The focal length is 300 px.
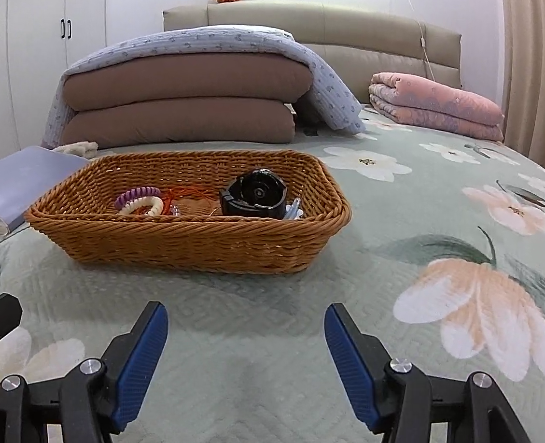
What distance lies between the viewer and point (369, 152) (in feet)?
2.068

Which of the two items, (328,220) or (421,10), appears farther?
(421,10)

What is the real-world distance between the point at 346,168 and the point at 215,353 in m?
0.422

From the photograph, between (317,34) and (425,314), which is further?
(317,34)

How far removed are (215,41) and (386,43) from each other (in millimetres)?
1362

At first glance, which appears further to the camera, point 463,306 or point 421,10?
point 421,10

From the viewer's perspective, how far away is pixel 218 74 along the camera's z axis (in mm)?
611

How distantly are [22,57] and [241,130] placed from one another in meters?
1.302

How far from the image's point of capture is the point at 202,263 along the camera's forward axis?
0.239 metres

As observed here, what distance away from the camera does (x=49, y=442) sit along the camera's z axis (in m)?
0.097

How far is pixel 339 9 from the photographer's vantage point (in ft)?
4.569

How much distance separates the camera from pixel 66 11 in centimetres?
109.0

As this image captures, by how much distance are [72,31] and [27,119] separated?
26.58 inches

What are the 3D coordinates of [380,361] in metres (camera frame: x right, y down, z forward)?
(0.034, 0.042, 0.079)

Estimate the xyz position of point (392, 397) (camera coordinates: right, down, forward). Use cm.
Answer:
(3.4, 4.8, 6.7)

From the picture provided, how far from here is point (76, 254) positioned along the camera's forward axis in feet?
0.770

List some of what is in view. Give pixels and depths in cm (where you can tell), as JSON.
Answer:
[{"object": "black watch", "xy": [257, 194], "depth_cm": 30.2}, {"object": "blue folder", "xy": [13, 180], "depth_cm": 35.3}, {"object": "wicker basket", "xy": [192, 243], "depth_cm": 21.7}, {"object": "pink blanket", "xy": [438, 106], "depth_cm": 106.6}, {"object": "orange cord", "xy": [167, 201]}, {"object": "purple coil hair tie", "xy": [136, 194]}]

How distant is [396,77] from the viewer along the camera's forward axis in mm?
1102
